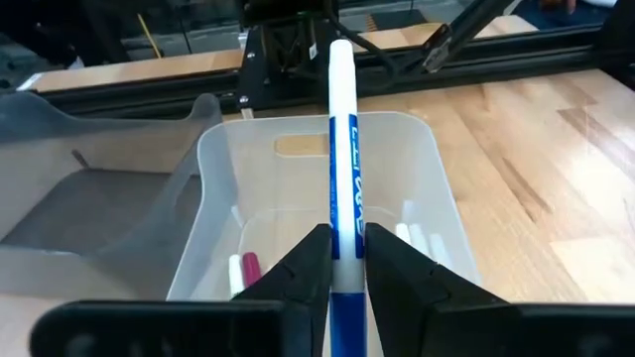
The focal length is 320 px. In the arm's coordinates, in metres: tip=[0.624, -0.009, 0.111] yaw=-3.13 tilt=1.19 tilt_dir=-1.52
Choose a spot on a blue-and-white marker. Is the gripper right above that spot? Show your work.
Blue-and-white marker: pixel (341, 170)
Where the gripper would land: (350, 237)
Error right in the picture ≈ -0.001 m
Error up in the picture ≈ 0.015 m
Picture right, in the arm's axes = (cos(yaw), sin(yaw)) = (cos(-3.13), sin(-3.13)) = (-1.000, -0.012)
Picture up, in the arm's axes = (-sin(yaw), cos(yaw)) = (0.012, -1.000)
Move = error right · picture right + error up · picture up = -0.001 · (-1.000, -0.012) + 0.015 · (0.012, -1.000) = (0.001, -0.015) m
New position = tip + move = (0.624, -0.009) + (0.001, -0.015) = (0.625, -0.024) m
Distance to move = √(0.001² + (-0.015)²) = 0.015 m
Lined up (within 0.02 m)? 0.015 < 0.02, so yes
